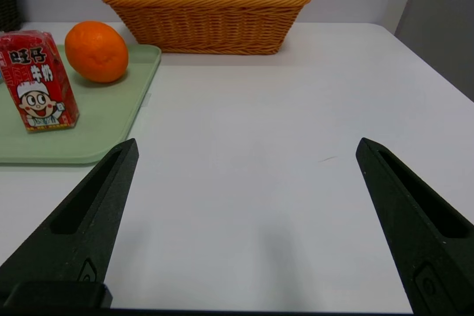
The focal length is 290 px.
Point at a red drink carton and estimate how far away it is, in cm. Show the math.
Location: (23, 48)
Edge pixels: (9, 92), (63, 67)
Size in pixels = sqrt((63 - 9)**2 + (92 - 67)**2) = 60 px
Physical size ~ 5.3 cm
Depth = focal length * physical size / size in pixels = 290 * 5.3 / 60 = 25.6 cm
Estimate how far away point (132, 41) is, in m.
0.482
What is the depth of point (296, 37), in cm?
49.7
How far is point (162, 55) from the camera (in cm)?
44.3
